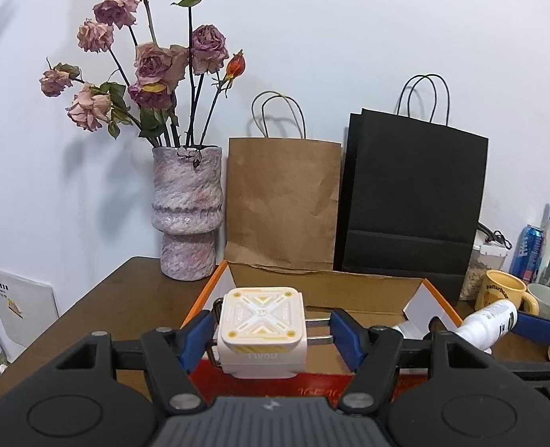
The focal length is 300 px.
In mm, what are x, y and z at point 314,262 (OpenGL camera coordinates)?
(72, -71, -532)

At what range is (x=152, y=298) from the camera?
1.482ft

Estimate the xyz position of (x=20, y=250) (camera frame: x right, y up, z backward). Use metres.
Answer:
(-0.804, -0.069, -0.672)

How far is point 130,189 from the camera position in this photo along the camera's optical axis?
0.60 m

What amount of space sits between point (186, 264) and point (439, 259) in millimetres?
460

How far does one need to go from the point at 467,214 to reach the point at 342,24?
1.438 ft

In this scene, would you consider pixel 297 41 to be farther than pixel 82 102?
Yes

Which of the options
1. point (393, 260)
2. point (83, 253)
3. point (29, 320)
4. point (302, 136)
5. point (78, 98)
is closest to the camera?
point (78, 98)

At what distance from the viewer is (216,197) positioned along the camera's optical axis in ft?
1.67

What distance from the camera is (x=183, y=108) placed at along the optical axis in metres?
0.55

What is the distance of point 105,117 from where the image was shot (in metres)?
0.38

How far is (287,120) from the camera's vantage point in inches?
21.66

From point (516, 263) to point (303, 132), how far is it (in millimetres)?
625

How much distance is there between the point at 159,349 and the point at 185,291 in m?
0.43

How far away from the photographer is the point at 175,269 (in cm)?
51.6

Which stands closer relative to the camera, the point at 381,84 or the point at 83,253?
the point at 381,84

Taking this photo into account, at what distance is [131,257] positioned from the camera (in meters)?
0.64
